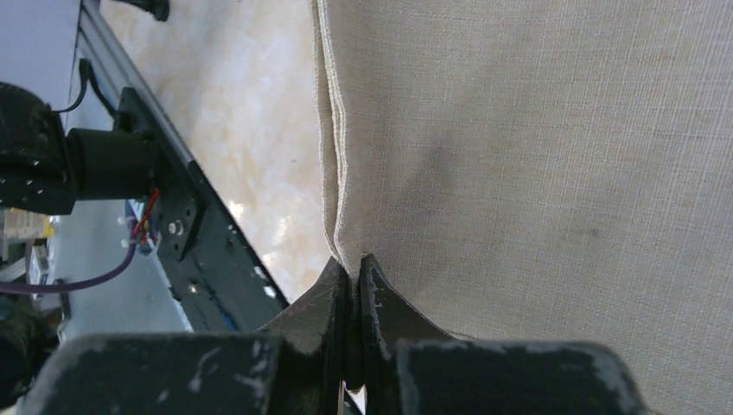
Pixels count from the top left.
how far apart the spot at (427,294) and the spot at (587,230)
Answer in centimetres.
7.3 centimetres.

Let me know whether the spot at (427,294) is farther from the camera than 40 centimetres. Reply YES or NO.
NO.

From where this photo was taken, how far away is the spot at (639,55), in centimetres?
11.8 centimetres.

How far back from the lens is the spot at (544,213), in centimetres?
14.1 centimetres.

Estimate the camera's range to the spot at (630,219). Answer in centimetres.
12.4 centimetres.

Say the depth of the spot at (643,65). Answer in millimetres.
118 millimetres.

